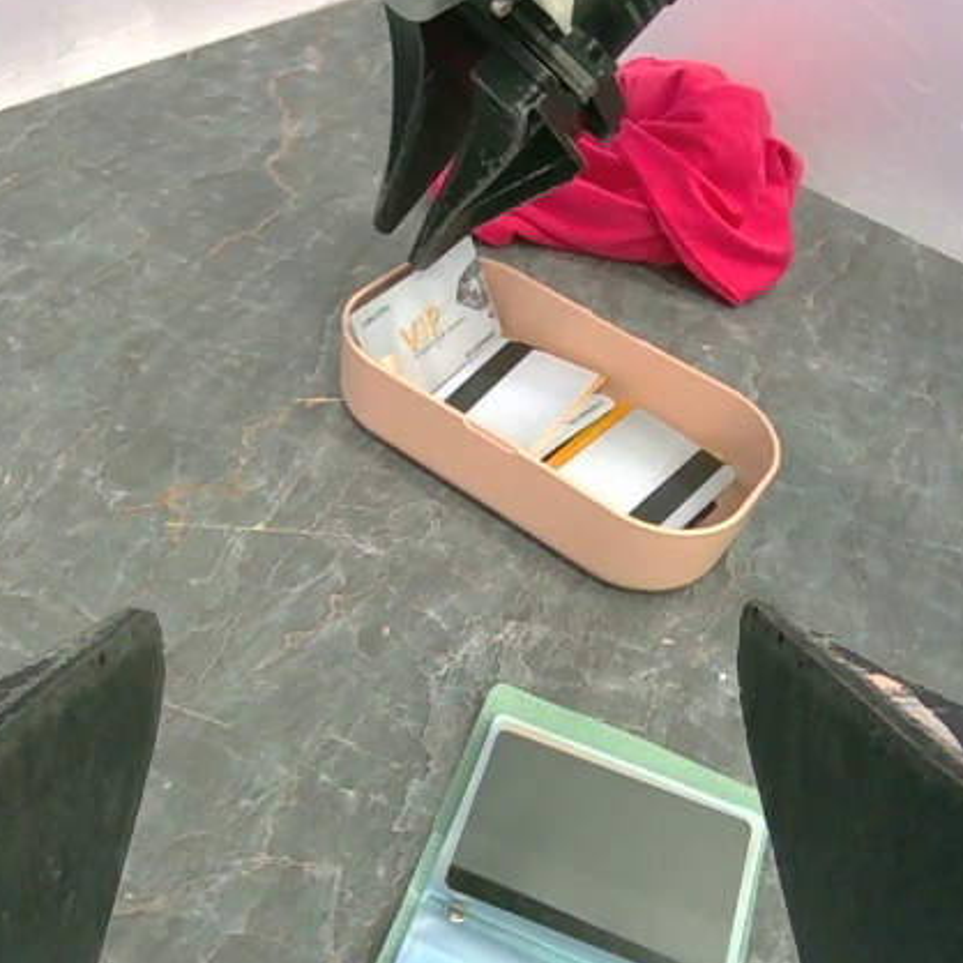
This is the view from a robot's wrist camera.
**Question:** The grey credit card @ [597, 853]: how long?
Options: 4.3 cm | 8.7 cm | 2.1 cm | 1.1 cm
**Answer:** 8.7 cm

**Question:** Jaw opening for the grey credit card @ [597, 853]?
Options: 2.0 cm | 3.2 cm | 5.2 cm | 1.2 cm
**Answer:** 5.2 cm

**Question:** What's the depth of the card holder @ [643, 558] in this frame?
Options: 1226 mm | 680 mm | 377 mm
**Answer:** 377 mm

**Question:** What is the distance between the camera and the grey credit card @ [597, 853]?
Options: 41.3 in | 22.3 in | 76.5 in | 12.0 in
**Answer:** 12.0 in

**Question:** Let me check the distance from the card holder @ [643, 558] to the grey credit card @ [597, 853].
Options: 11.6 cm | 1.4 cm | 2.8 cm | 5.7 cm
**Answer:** 11.6 cm

